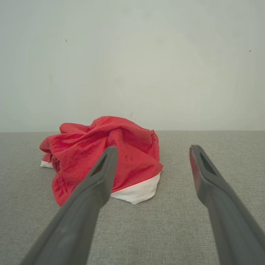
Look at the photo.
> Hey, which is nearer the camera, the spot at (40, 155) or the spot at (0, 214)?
The spot at (0, 214)
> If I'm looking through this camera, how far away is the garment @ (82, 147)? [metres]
0.259 m
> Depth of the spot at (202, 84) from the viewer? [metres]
0.603 m
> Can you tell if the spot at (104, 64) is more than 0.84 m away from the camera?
No
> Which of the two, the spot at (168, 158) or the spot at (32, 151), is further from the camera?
The spot at (32, 151)
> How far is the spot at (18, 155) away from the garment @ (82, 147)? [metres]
0.238 m
